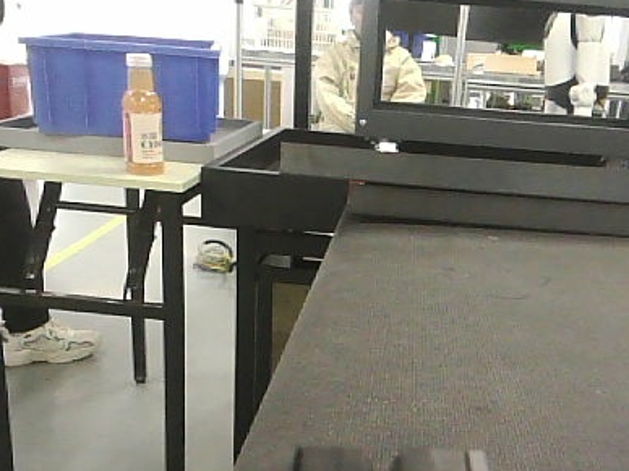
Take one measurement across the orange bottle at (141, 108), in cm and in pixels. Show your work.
Physical span ≈ 17.9 cm
Edges: (138, 53), (145, 173)
Span in the image = √((145 - 138)² + (173 - 53)²) = 120 px
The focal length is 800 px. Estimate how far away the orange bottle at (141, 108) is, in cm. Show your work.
Depth = focal length · physical span / span in the image = 800 · 17.9 / 120 = 119.3 cm
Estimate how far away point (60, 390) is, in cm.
244.1
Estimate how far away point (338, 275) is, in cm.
78.9
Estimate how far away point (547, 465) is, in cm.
46.8
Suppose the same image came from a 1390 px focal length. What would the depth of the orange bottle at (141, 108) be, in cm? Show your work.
Depth = focal length · physical span / span in the image = 1390 · 17.9 / 120 = 207.3 cm
